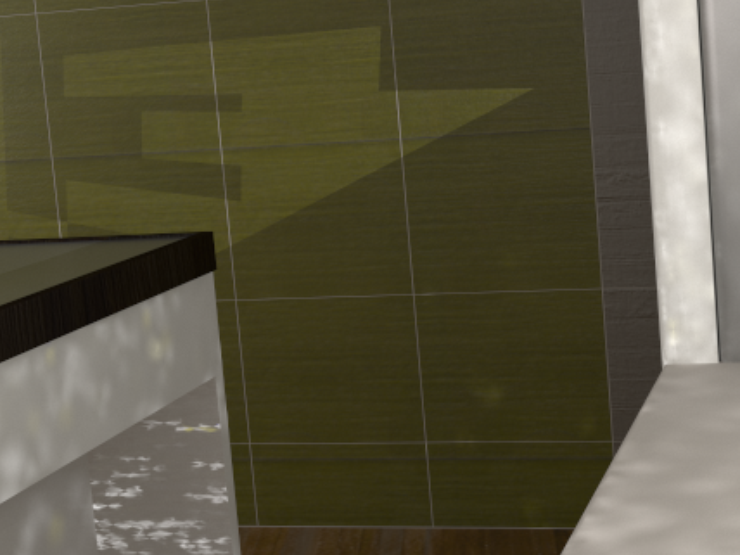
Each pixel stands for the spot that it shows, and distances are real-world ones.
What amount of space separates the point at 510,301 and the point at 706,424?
2.99 m

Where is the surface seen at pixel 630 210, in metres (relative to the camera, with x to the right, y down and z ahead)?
(0.68, -0.18, 3.96)

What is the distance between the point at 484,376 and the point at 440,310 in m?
0.22

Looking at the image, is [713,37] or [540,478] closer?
[713,37]

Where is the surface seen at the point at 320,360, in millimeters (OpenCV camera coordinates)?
(-134, 229, 4312)

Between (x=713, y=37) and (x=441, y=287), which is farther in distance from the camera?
(x=441, y=287)

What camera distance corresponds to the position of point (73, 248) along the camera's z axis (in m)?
2.09

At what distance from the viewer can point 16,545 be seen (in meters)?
2.03

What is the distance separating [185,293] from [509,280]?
2146mm

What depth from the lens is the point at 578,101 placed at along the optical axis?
3.95 metres

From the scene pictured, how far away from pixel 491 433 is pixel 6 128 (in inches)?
64.6

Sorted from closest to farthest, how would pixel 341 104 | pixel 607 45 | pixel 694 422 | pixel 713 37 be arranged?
1. pixel 694 422
2. pixel 713 37
3. pixel 607 45
4. pixel 341 104

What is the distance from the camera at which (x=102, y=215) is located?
444cm

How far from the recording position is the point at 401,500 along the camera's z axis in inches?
170

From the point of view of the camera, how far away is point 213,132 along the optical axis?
14.1 ft

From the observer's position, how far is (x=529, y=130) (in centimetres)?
400

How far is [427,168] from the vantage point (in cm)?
411

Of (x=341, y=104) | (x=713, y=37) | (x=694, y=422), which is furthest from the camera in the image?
(x=341, y=104)

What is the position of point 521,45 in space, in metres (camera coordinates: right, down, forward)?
(0.40, -0.61, 3.97)

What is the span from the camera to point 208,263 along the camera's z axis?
6.87 feet

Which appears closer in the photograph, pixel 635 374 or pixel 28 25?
pixel 635 374

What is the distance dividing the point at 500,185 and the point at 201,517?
2.06 metres

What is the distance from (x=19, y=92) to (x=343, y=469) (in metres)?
1.41
